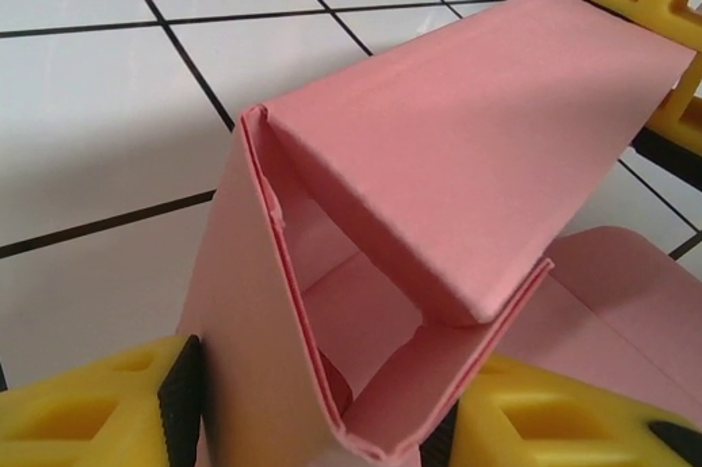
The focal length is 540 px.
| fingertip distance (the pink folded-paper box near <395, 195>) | 41 millimeters |
